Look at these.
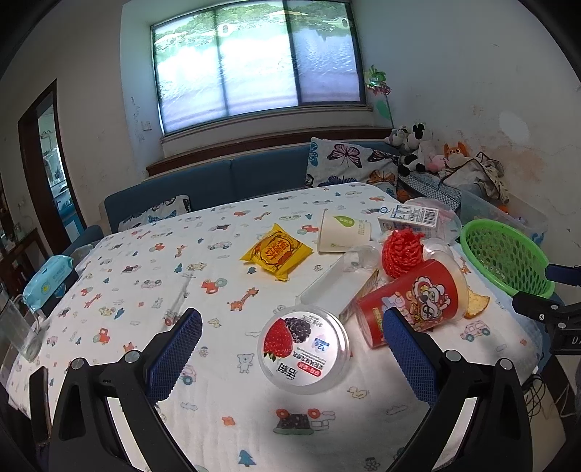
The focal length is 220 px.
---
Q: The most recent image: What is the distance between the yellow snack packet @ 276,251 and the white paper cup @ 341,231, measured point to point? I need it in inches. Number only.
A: 4.2
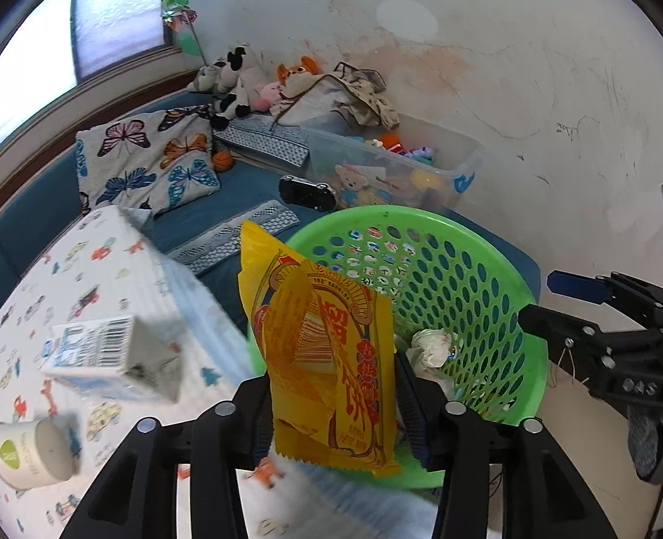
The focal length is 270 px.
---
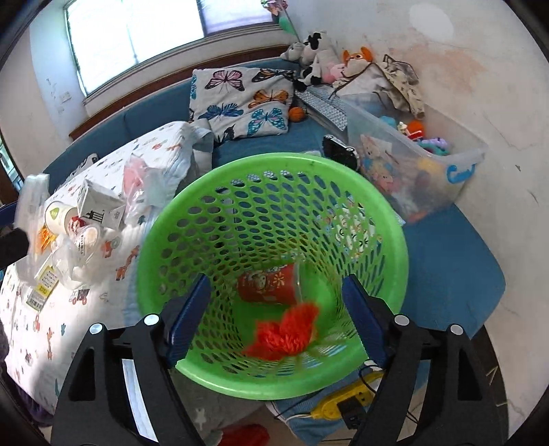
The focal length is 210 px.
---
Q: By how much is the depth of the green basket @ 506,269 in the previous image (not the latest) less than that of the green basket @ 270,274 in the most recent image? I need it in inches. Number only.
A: 4.0
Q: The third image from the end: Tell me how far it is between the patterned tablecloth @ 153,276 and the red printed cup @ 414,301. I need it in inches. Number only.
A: 17.7
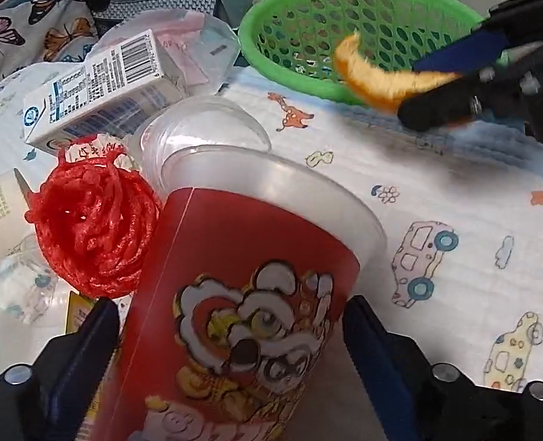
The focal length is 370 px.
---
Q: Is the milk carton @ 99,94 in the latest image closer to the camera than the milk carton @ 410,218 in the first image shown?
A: yes
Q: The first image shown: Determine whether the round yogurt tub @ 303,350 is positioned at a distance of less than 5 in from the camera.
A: no
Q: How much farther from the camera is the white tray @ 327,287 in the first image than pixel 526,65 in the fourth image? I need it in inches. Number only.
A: 7.9
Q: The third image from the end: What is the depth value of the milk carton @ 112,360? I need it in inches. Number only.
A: 4.4
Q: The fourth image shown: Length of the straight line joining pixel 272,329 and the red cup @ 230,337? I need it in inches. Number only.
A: 0.4
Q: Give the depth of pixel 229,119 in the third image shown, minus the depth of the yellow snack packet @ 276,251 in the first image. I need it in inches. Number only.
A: 24.9
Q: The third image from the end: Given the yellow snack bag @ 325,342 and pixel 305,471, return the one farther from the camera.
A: pixel 305,471
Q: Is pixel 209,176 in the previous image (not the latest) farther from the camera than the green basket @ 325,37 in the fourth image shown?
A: no
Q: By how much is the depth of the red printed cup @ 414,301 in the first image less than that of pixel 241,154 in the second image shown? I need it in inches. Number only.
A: 33.1
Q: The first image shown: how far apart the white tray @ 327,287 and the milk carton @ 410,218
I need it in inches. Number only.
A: 7.2
